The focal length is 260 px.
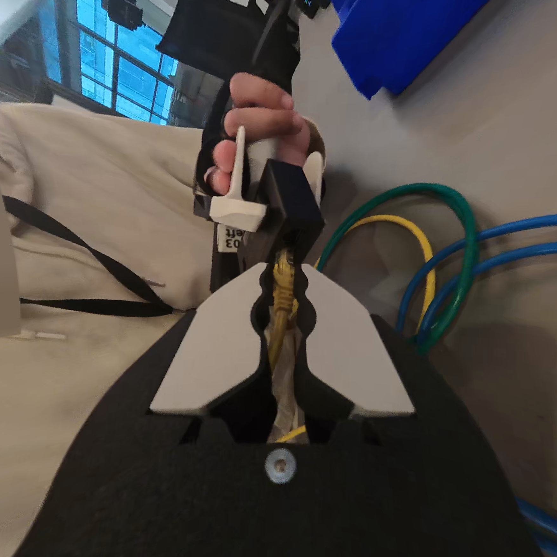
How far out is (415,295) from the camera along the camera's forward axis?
0.690 ft

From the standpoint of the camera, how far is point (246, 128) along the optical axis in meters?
0.195

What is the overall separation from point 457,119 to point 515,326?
7.26 inches

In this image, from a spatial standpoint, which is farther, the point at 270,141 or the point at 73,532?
the point at 270,141

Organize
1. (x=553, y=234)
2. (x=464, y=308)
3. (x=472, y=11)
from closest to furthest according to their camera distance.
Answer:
1. (x=553, y=234)
2. (x=464, y=308)
3. (x=472, y=11)

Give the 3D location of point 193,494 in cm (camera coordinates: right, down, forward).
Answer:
(-1.5, 3.8, 4.4)

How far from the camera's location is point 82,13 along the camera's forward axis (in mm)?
3643

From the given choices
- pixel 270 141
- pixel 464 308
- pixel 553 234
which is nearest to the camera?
pixel 553 234

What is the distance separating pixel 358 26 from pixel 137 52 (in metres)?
5.307

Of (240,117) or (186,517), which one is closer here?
(186,517)

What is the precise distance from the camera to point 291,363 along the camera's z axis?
330 millimetres

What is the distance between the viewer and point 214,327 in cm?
8.7

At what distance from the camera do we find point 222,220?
0.534 ft

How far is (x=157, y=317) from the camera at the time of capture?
0.303 m

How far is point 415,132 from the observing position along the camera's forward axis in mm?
262

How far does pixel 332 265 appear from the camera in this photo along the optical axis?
0.317m

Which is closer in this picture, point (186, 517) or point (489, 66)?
point (186, 517)

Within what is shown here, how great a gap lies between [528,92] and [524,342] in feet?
0.580

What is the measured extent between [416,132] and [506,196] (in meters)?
0.127

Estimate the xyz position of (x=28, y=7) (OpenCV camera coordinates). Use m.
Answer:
(-2.523, -2.733, 2.764)

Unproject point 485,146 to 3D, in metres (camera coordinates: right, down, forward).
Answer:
(0.159, -0.101, 0.198)

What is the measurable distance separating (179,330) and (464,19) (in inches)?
14.37

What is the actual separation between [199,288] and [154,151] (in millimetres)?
223
